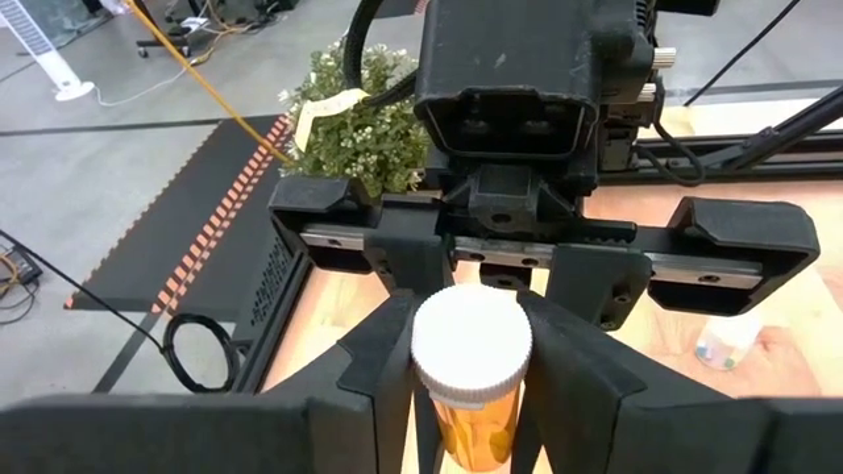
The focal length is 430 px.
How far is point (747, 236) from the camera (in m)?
0.124
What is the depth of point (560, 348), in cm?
7.8
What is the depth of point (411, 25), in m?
3.205
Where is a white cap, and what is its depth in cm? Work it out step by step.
Position in the image: (472, 335)
Edges: (471, 285), (471, 407)
Apparent size = 407 − 285 = 122 px
Physical size ≈ 2.5 cm
Depth = focal length × physical size / apparent size = 430 × 2.5 / 122 = 8.8 cm
